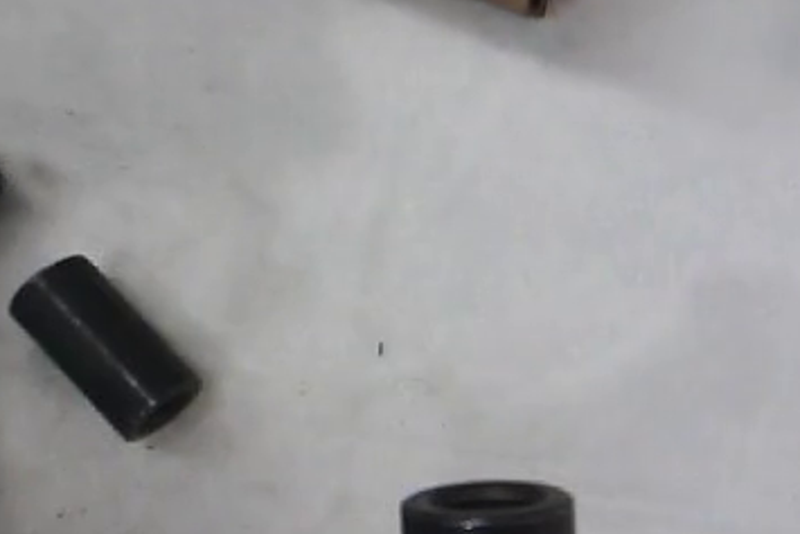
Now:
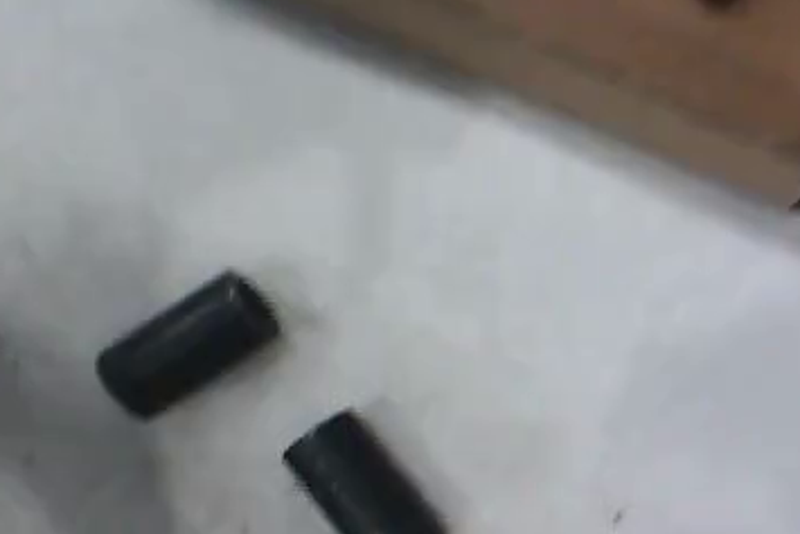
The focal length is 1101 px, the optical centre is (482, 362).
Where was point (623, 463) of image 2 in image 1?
[383, 293]
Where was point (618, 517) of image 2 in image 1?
[382, 348]
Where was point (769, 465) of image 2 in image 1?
[531, 280]
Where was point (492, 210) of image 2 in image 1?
[227, 44]
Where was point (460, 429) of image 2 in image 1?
[211, 274]
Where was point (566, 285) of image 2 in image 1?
[310, 115]
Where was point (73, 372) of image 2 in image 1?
out of view
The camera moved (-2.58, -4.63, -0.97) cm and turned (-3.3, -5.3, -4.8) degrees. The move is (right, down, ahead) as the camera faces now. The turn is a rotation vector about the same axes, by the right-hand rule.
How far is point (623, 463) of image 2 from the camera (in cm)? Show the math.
In image 1: (383, 293)
Lens distortion: small
Without the rotation = (383, 293) rotated by (3.3, 5.3, 4.8) degrees = (494, 226)
Disparity in y = 226 − 463 = -237 px
Pixels from centre = 226 − 362 = -136 px
Depth = (focal length × move down − pixels from centre × move ahead) / disparity = (1101 × (-4.63) − (-136) × (-0.97)) / (-237) = (-5097.63 − 131.92) / (-237) = -5229.55 / (-237) = 22.1 cm
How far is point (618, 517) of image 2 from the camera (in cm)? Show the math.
In image 1: (382, 348)
Lens distortion: small
Without the rotation = (382, 348) rotated by (3.3, 5.3, 4.8) degrees = (488, 281)
Disparity in y = 281 − 517 = -236 px
Pixels from centre = 281 − 362 = -81 px
Depth = (focal length × move down − pixels from centre × move ahead) / disparity = (1101 × (-4.63) − (-81) × (-0.97)) / (-236) = (-5097.63 − 78.57) / (-236) = -5176.2 / (-236) = 21.9 cm
